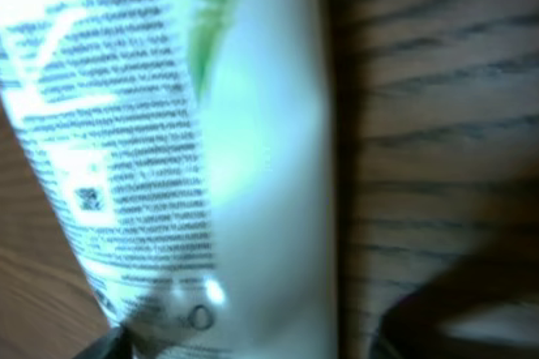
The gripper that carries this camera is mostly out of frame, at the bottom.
1. fingertips—the tube distance in cm?
6.5 cm.
